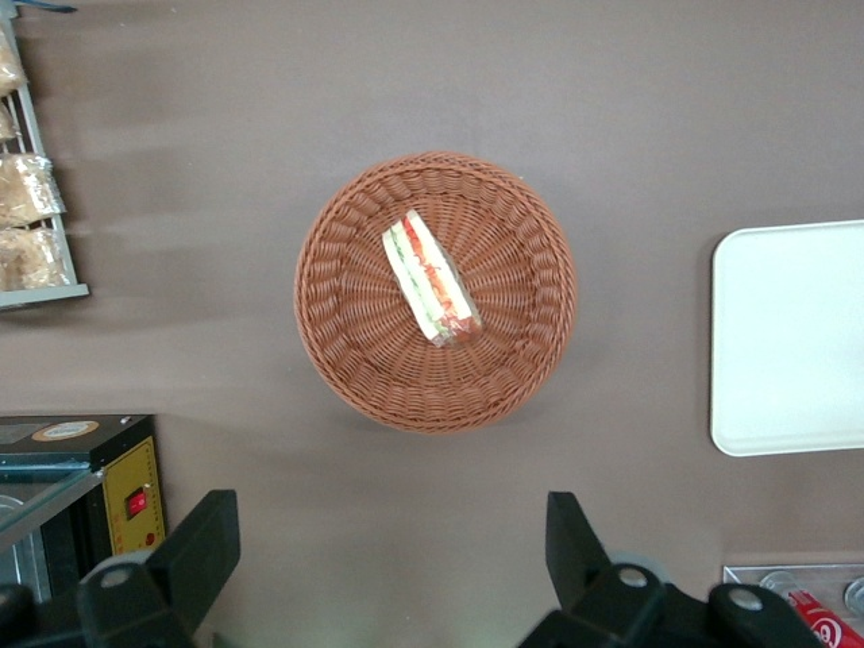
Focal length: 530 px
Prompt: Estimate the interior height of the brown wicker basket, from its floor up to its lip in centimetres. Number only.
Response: 4.6

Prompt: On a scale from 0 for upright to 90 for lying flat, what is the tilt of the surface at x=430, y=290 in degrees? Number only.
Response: 51

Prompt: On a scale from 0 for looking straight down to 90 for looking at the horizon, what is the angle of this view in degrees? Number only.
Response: 9

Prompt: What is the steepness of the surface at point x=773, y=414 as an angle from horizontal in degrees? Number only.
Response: 0

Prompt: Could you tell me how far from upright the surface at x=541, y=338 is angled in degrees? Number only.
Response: 35

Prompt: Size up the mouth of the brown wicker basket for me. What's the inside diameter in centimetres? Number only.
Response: 27.5

